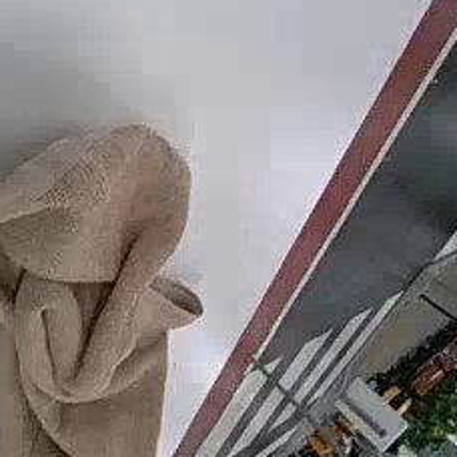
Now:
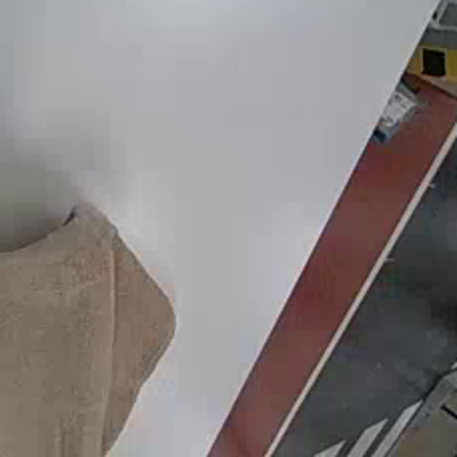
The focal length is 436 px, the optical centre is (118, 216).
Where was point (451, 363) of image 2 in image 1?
[433, 256]
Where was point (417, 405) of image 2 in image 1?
[399, 295]
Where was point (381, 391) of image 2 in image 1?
[368, 284]
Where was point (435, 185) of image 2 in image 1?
[438, 80]
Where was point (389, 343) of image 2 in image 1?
[379, 240]
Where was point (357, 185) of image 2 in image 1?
hidden
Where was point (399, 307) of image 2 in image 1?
[391, 205]
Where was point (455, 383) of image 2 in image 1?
[435, 274]
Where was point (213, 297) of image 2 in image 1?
[265, 182]
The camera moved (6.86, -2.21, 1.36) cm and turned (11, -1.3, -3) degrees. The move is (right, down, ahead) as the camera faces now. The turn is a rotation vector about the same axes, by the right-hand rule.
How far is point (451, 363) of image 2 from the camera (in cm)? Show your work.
Match in image 1: (433, 256)
Lens distortion: too large to triangulate
Estimated depth ≈ 518.8 cm
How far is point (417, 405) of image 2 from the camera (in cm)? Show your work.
Match in image 1: (399, 295)
Lens distortion: too large to triangulate
Estimated depth ≈ 525.3 cm
